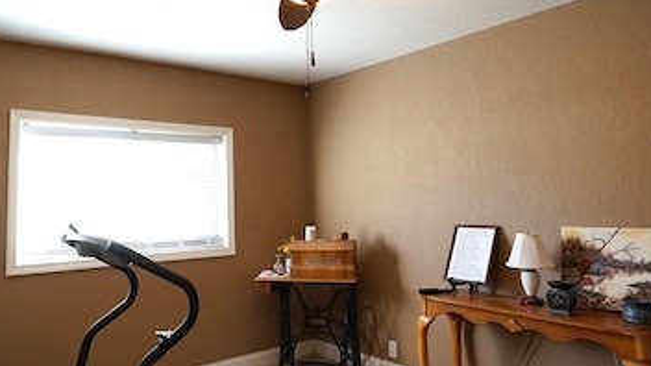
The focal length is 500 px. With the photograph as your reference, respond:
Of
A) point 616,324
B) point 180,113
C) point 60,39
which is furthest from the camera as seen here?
point 180,113

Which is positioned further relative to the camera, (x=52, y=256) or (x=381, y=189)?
(x=381, y=189)

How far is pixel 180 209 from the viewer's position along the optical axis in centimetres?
387

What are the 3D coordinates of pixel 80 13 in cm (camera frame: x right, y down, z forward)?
(-139, -96, 264)

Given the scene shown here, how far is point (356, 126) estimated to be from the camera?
4.25 metres

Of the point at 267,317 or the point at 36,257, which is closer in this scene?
the point at 36,257

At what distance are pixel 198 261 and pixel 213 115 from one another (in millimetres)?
1178

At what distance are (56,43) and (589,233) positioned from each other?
3411 millimetres

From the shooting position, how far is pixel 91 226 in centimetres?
339

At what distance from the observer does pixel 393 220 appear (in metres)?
3.97

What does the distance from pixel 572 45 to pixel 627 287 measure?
1341mm

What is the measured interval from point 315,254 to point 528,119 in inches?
69.3

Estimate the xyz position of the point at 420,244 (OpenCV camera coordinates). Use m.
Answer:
(0.66, 0.44, 3.79)

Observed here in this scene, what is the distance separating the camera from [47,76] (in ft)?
10.2

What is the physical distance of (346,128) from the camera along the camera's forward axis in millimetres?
4328

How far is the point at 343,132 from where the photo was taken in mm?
4357

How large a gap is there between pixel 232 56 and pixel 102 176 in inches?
50.7

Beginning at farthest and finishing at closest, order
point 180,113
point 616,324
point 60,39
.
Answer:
point 180,113, point 60,39, point 616,324

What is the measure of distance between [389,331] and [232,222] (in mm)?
1481

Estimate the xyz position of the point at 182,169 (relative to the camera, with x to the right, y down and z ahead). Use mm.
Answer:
(-1154, -113, 3889)

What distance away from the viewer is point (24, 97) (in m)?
3.03

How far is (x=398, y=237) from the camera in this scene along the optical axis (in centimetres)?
393

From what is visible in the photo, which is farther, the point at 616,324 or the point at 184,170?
the point at 184,170
